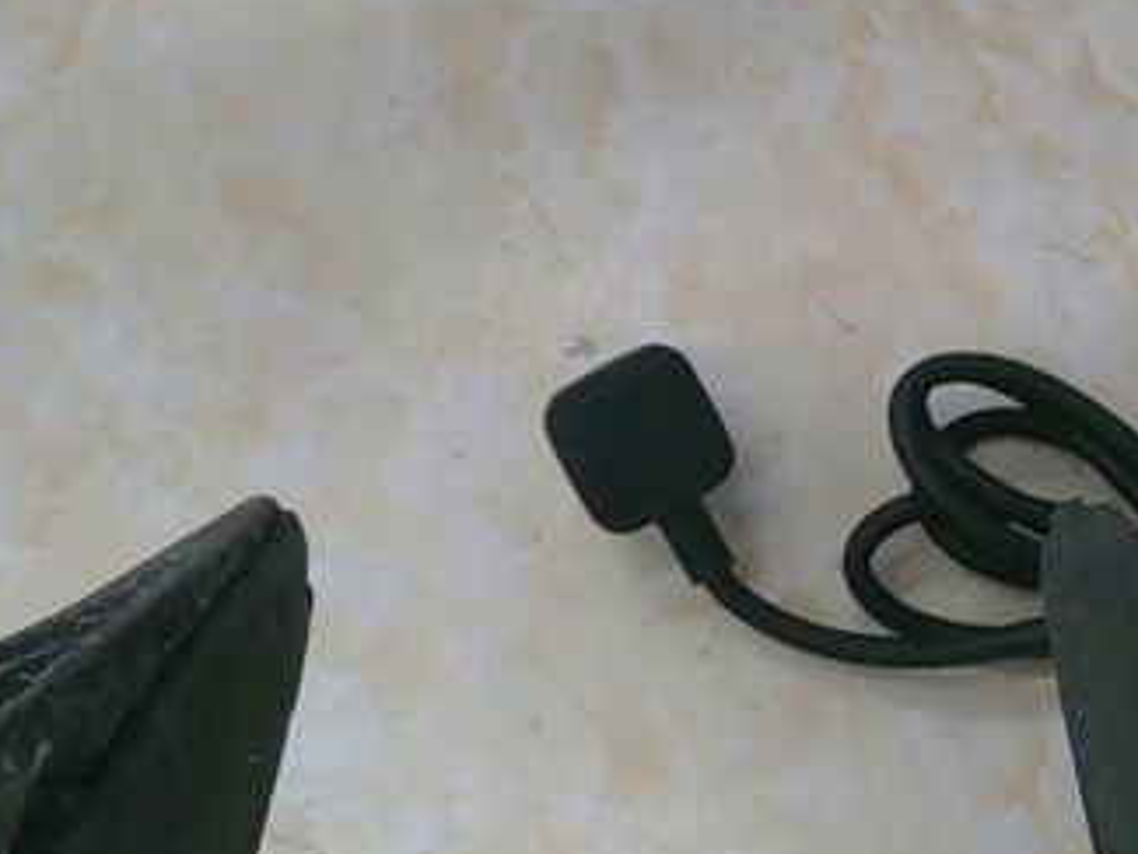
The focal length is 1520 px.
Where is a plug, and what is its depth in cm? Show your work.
Pixel: (635, 425)
Endpoints: (603, 366), (709, 578)
Size in the image = sqrt((709 - 603)^2 + (578 - 366)^2) = 237 px
True size ≈ 5.2 cm
Distance = focal length * true size / size in the image = 1520 * 5.2 / 237 = 33.4 cm
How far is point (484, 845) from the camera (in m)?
0.328
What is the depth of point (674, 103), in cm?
40.0
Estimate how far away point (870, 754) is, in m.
0.327
